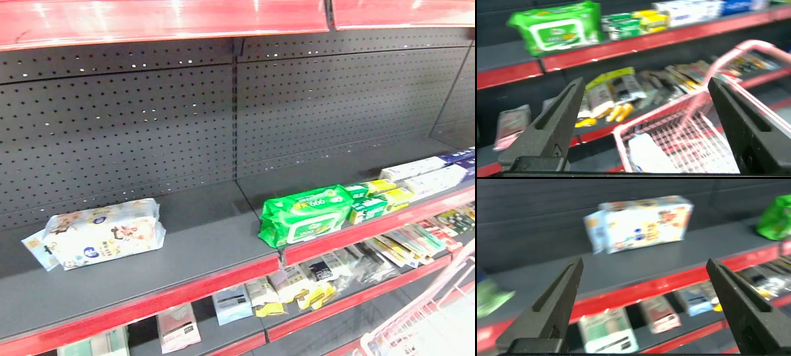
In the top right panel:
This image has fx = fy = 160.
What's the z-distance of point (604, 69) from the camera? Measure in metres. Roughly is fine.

~0.85 metres

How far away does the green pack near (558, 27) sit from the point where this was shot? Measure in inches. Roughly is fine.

~15 inches

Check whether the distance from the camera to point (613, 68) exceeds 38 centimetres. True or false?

true

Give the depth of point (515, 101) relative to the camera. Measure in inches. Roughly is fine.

~32 inches

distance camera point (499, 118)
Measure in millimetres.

~776 millimetres

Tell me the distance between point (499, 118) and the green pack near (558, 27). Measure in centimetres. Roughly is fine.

~67 centimetres

